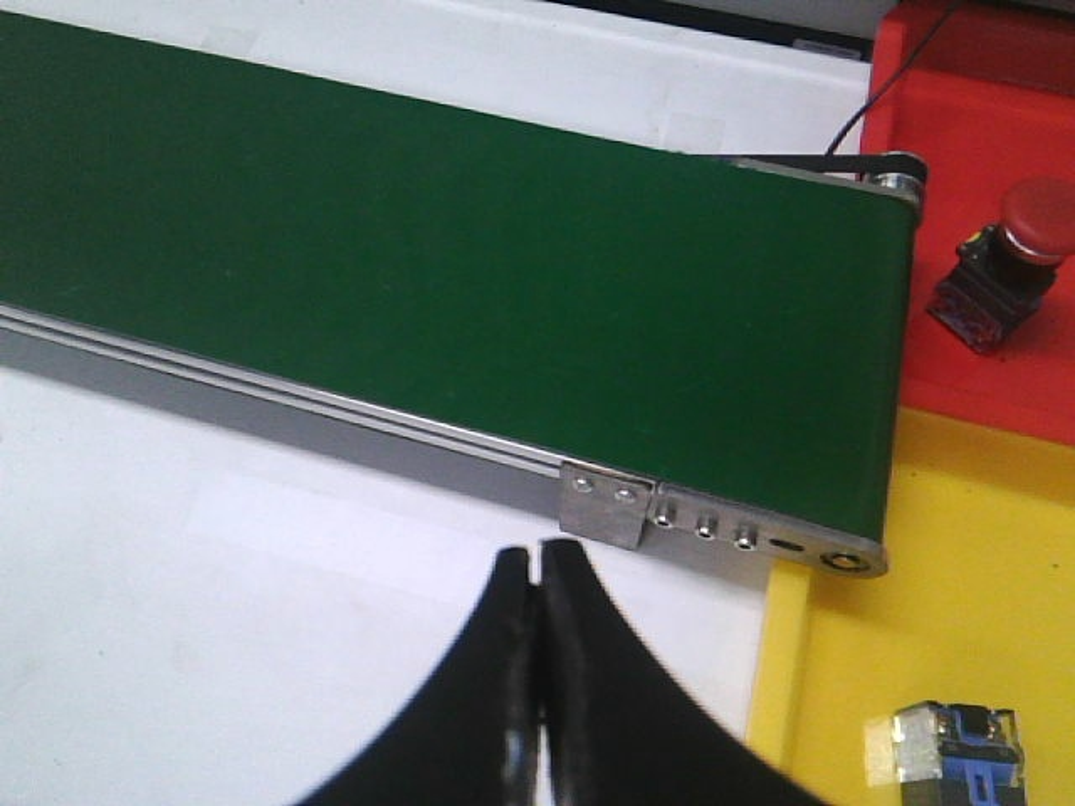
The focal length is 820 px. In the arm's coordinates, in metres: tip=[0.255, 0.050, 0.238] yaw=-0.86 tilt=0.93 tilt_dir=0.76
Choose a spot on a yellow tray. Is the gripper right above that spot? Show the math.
Yellow tray: at (968, 622)
Going straight down, the gripper lands at: (593, 799)
Gap right in the image ≈ 0.151 m
Gap up in the image ≈ 0.057 m
Image right, in the arm's axes = (cos(yaw), sin(yaw)) = (cos(-0.86), sin(-0.86)) = (0.652, -0.758)
Image up, in the arm's axes = (-sin(yaw), cos(yaw)) = (0.758, 0.652)
Move = gap right × image right + gap up × image up = 0.151 × (0.652, -0.758) + 0.057 × (0.758, 0.652) = (0.142, -0.077) m
Target = tip + move = (0.255, 0.050) + (0.142, -0.077) = (0.397, -0.027) m
Distance to move = √(0.142² + (-0.077)²) = 0.162 m
Lined up (within 0.02 m)? 0.162 ≥ 0.02, so no
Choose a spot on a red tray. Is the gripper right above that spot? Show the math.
Red tray: at (983, 108)
Going straight down, the gripper lands at: (593, 799)
Gap right in the image ≈ 0.232 m
Gap up in the image ≈ 0.325 m
Image right, in the arm's axes = (cos(yaw), sin(yaw)) = (cos(-0.86), sin(-0.86)) = (0.652, -0.758)
Image up, in the arm's axes = (-sin(yaw), cos(yaw)) = (0.758, 0.652)
Move = gap right × image right + gap up × image up = 0.232 × (0.652, -0.758) + 0.325 × (0.758, 0.652) = (0.398, 0.036) m
Target = tip + move = (0.255, 0.050) + (0.398, 0.036) = (0.653, 0.086) m
Distance to move = √(0.398² + 0.036²) = 0.400 m
Lined up (within 0.02 m)? 0.400 ≥ 0.02, so no
